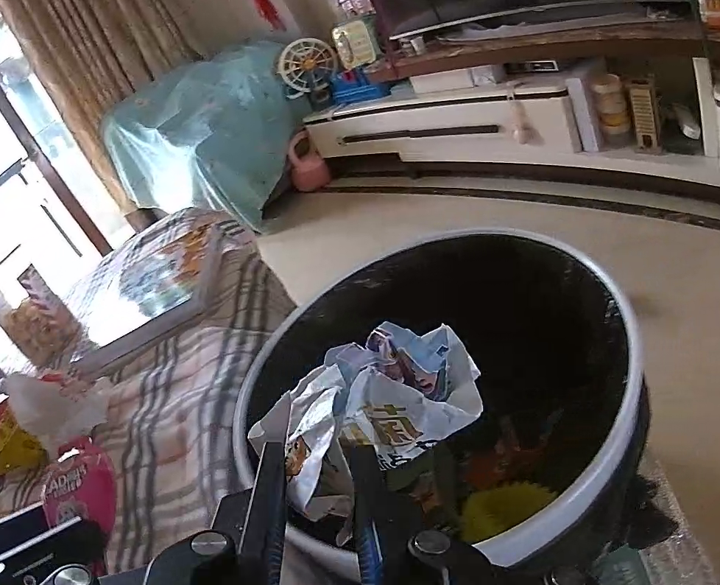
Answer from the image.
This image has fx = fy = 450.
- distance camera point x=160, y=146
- 72.2 inches
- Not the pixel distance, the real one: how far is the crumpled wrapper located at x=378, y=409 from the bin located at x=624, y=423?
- 3.7 inches
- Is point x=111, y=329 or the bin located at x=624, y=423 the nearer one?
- the bin located at x=624, y=423
